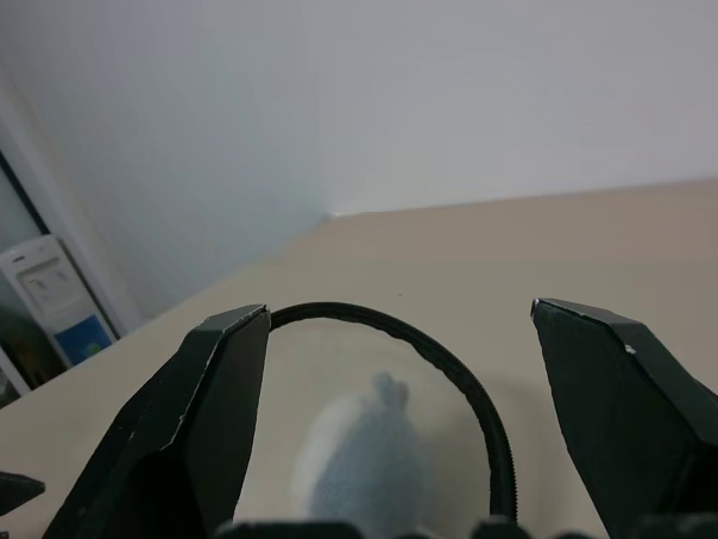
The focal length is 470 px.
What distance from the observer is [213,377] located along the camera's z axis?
6.8 cm

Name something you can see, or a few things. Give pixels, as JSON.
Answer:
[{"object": "water dispenser", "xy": [44, 299]}]

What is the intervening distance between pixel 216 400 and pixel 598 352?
2.44 inches

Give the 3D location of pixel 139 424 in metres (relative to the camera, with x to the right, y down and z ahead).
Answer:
(-0.029, 0.020, 0.060)

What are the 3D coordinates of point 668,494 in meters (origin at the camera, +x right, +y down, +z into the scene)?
(0.042, 0.031, 0.065)

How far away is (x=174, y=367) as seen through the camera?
0.226 ft

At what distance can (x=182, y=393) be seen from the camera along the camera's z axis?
0.210ft

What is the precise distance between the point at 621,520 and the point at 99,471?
0.250 ft

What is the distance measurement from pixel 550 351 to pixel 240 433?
63mm

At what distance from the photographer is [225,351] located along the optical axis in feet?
0.242

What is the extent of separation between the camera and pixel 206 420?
0.065 meters

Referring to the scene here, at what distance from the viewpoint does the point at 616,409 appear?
7.4 cm

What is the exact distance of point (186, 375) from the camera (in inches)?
2.64

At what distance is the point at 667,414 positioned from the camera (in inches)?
2.53
